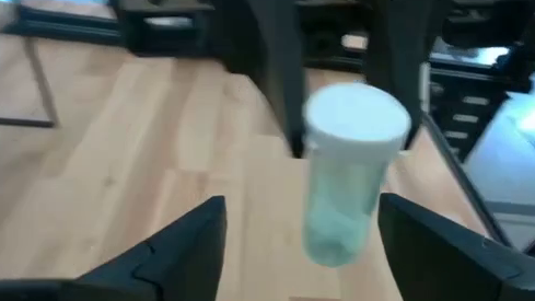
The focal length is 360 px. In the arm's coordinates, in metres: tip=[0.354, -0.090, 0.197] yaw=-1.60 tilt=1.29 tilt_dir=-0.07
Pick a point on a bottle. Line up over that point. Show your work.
Bottle: at (350, 177)
Spot straight below the gripper: (302, 210)
Gap right in the picture ≈ 0.008 m
Gap up in the picture ≈ -0.008 m (as if seen from straight overhead; perspective puts the point's pixel above the landing spot)
Picture right, in the arm's axes = (cos(yaw), sin(yaw)) = (cos(-1.60), sin(-1.60)) = (-0.029, -1.000)
Picture up, in the arm's axes = (-sin(yaw), cos(yaw)) = (1.000, -0.029)
Move = gap right · picture right + gap up · picture up = 0.008 · (-0.029, -1.000) + (-0.008) · (1.000, -0.029) = (-0.008, -0.008) m
Goal = tip + move = (0.354, -0.090) + (-0.008, -0.008) = (0.346, -0.098) m
Distance to move = √((-0.008)² + (-0.008)²) = 0.011 m
Lined up before moving (within 0.02 m)? 0.011 < 0.02, so yes
